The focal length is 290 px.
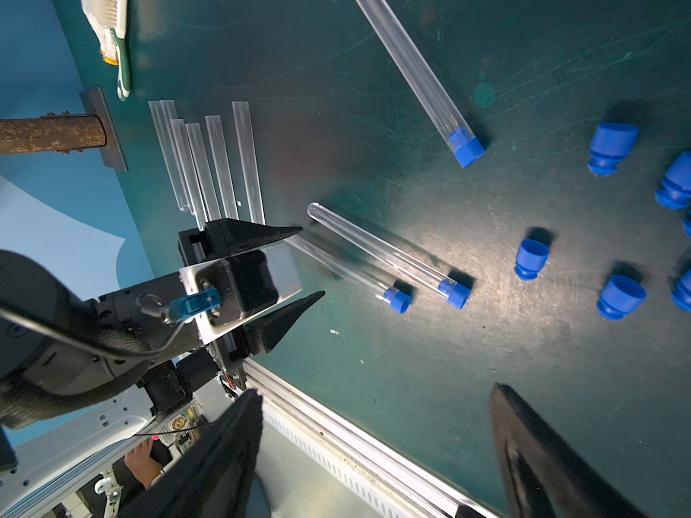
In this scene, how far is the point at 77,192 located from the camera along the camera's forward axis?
25.81 inches

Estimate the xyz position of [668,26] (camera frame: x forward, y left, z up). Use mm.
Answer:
(103, -134, 90)

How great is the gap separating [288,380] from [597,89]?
456 millimetres

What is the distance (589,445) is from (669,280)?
4.67 inches

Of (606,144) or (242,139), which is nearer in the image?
(606,144)

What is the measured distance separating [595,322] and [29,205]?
2.939 ft

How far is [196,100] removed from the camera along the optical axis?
35.9 centimetres

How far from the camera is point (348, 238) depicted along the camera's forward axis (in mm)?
265

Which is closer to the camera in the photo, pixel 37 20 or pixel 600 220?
pixel 600 220

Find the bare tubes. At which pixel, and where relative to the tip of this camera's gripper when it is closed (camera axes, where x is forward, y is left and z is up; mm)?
(219,166), offset (272, 163, 154)

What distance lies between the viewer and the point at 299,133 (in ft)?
0.86

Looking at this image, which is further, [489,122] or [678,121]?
[489,122]

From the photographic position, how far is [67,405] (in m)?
0.21

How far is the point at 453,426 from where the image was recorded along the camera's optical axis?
262 millimetres

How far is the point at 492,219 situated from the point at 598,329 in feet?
0.27

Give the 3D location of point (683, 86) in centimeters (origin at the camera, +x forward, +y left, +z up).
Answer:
(10.6, -14.3, 6.8)

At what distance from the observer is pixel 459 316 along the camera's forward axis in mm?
219

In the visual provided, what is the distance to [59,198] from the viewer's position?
0.64 m
